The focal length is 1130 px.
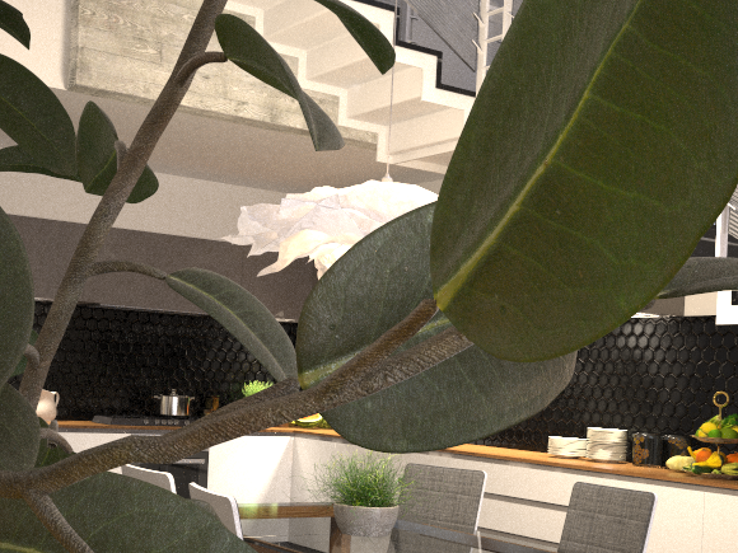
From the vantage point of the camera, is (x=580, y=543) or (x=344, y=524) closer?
(x=344, y=524)

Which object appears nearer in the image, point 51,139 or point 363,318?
point 363,318

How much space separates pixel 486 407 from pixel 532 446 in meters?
6.61

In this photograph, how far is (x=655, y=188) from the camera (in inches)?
12.9

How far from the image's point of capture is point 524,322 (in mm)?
390

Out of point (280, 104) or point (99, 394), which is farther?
point (99, 394)

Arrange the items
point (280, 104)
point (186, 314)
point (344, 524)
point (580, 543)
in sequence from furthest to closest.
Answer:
point (186, 314)
point (280, 104)
point (580, 543)
point (344, 524)

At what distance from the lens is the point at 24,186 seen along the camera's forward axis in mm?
7807

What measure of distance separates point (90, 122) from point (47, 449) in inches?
16.7

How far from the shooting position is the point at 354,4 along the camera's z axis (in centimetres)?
590

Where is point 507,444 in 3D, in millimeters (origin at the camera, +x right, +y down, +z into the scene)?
(887, 1078, 7177)

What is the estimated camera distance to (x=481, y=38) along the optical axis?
249 inches

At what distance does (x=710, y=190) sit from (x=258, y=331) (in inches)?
21.8

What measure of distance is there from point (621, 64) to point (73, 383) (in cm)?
793

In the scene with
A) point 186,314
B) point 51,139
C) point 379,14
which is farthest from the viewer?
point 186,314

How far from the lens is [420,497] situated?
189 inches

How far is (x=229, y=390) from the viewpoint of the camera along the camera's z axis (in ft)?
28.2

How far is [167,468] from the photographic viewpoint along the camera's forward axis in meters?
7.63

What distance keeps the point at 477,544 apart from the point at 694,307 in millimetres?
2735

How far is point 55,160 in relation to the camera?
1.06 meters

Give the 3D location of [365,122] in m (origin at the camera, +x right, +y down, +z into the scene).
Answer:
(-0.02, -0.92, 6.91)

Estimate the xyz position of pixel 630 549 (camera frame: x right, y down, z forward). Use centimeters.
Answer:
(95, 99, 401)

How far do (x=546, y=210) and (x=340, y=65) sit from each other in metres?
6.12
